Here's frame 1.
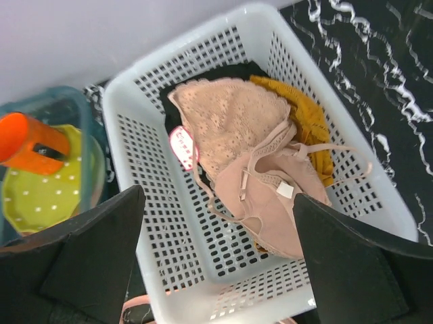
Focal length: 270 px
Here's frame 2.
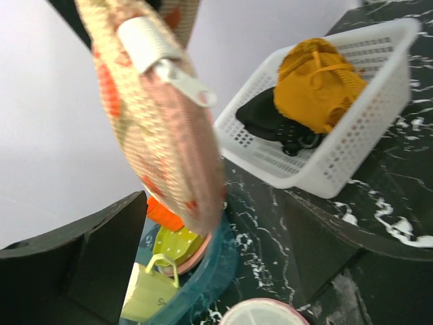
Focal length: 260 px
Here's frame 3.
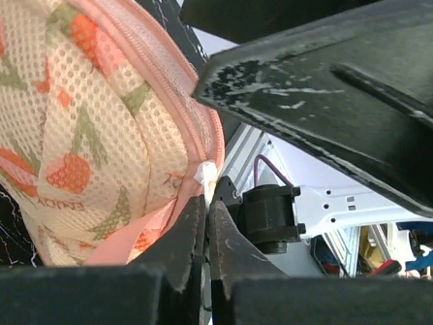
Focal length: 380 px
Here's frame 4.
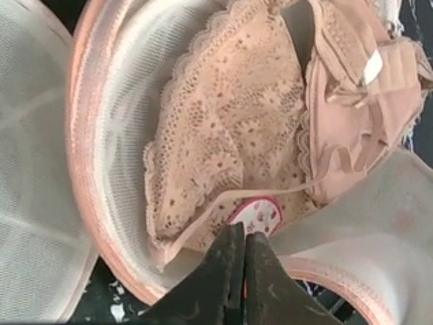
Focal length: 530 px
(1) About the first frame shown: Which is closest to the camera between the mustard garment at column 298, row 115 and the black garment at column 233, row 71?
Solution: The mustard garment.
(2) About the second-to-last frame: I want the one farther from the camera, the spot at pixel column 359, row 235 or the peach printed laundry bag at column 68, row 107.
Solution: The spot at pixel column 359, row 235.
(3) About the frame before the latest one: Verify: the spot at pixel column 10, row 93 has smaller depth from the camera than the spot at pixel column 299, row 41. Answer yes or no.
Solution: No.
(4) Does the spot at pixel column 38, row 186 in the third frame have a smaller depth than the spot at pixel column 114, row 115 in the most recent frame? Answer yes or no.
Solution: Yes.
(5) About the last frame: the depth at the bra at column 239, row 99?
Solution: 10.5 in.
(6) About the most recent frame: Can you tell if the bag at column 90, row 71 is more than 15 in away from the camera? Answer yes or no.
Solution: No.
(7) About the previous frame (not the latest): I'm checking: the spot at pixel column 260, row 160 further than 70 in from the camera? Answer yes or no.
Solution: No.
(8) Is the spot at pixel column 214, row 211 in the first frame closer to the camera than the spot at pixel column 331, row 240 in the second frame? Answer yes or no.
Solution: No.
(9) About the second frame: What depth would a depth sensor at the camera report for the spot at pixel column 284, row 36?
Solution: 26.5 in.
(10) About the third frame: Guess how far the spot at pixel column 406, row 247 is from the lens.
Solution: 53.3 in.
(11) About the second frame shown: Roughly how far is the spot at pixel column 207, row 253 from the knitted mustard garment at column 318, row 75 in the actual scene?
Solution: 12.9 in.
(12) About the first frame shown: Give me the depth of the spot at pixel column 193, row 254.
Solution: 14.1 in.
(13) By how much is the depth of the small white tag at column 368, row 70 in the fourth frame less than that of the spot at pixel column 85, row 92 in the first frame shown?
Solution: 8.0 in.
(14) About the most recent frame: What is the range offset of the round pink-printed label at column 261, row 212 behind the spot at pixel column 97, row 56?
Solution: 3.8 in.
